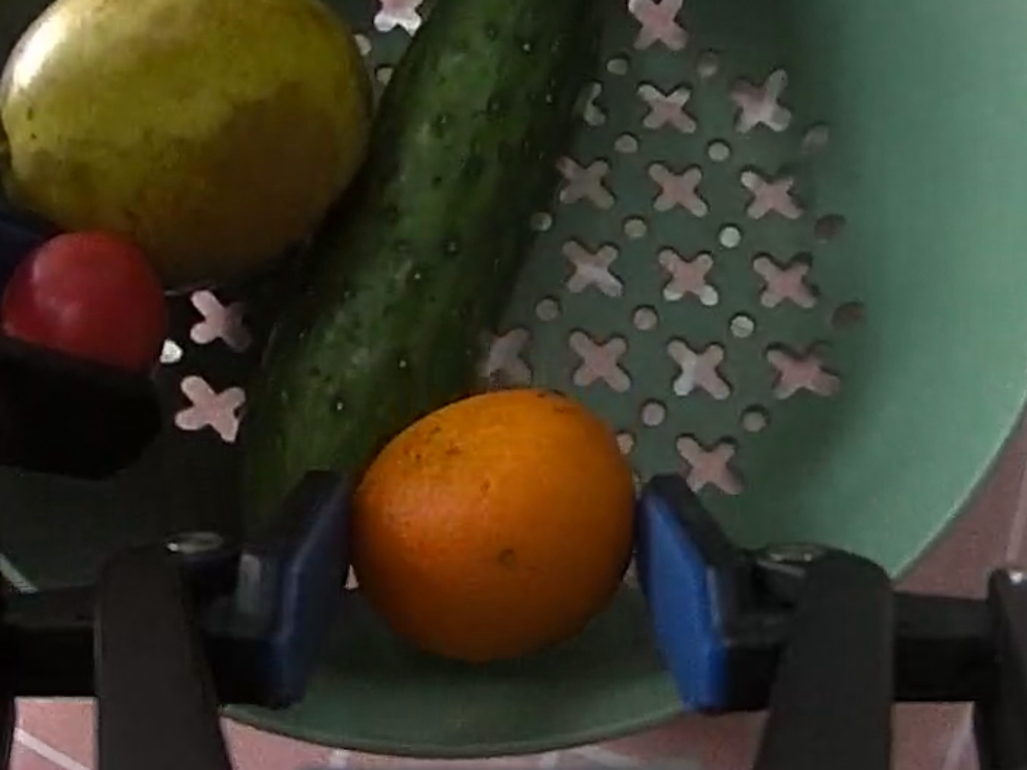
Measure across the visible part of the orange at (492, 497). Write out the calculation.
Actual size ≈ 3.6 cm
Endpoints: (492, 393), (492, 659)
Size in the image = 659 - 393 = 266 px
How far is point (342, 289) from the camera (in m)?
0.19
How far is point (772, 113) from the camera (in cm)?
23.5
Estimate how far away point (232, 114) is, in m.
0.17
